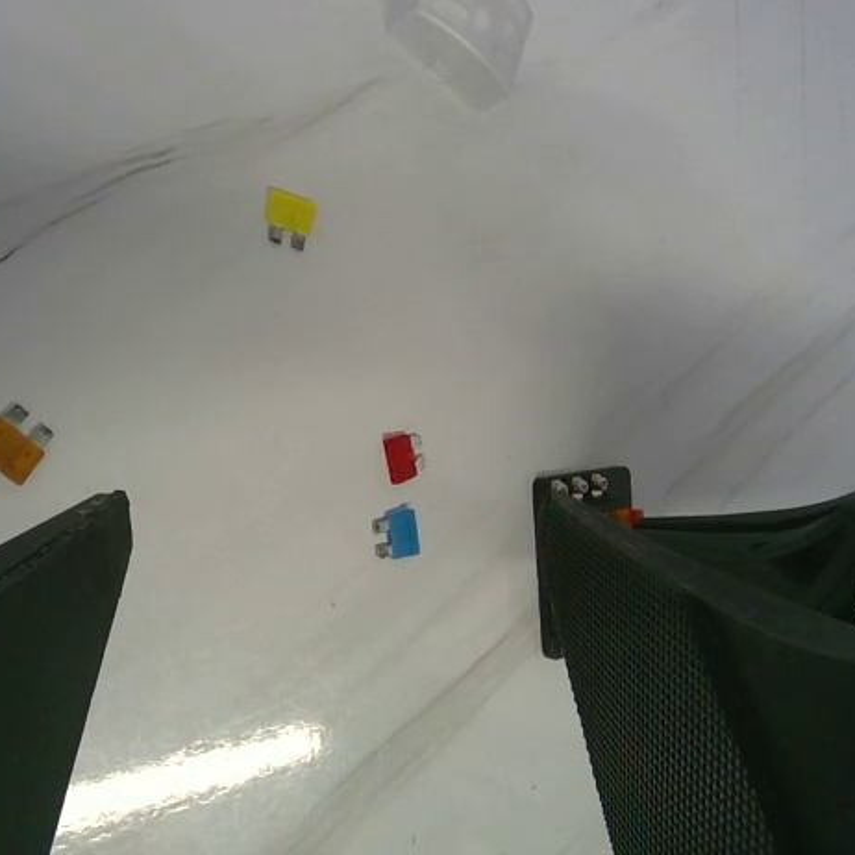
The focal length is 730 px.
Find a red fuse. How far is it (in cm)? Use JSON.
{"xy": [400, 446], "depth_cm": 29.6}
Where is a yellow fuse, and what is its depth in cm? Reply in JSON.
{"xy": [289, 211], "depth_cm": 27.3}
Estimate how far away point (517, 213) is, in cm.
34.3
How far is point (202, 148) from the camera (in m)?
0.26
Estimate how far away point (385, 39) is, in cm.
30.2
